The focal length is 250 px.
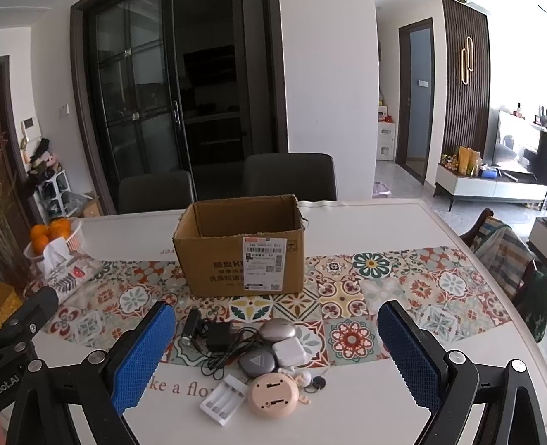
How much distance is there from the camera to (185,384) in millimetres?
335

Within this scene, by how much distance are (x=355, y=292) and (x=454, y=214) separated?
2335 millimetres

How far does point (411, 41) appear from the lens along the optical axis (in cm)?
252.5

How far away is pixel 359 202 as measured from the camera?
2.775 ft

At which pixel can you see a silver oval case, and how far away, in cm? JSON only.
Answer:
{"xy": [277, 329], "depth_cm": 40.1}

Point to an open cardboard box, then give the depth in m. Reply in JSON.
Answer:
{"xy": [240, 248], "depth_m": 0.440}

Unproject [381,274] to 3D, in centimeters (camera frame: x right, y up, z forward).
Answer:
(24.3, -11.6, 53.0)

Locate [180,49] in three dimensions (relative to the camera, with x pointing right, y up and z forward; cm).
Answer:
(-76.1, 142.3, 162.9)

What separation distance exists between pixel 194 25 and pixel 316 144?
4.631 ft

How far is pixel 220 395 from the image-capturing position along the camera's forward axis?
314 mm

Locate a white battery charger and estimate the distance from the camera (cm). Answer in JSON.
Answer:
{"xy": [223, 400], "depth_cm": 30.8}

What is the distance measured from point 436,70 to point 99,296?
10.763 feet

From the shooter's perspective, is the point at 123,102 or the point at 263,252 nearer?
the point at 263,252

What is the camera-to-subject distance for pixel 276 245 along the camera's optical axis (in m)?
0.436

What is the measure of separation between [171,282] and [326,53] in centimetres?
148.2

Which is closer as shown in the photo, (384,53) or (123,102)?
(123,102)

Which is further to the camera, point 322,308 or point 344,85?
point 344,85

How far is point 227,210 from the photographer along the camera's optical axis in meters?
0.568

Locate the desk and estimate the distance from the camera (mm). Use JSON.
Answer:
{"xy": [355, 422], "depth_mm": 264}

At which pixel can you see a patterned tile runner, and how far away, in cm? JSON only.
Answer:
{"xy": [417, 290], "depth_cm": 47.2}

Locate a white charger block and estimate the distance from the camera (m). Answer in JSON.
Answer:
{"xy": [290, 351], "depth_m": 0.359}

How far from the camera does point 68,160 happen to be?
1588mm

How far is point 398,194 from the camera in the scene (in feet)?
8.504
